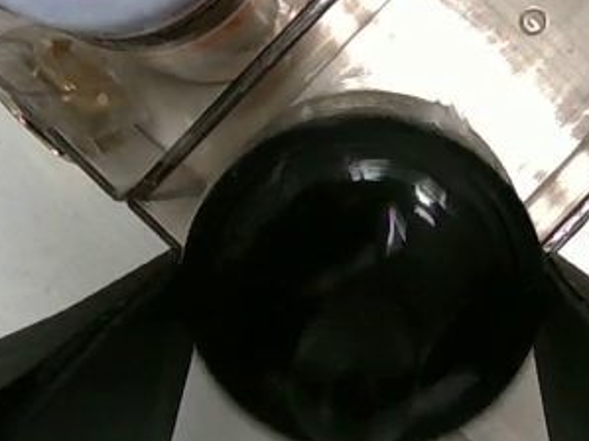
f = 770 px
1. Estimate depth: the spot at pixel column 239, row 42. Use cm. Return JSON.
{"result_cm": 19.9}
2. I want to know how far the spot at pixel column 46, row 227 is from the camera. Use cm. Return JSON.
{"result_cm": 25.8}
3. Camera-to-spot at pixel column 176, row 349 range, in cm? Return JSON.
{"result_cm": 13.8}
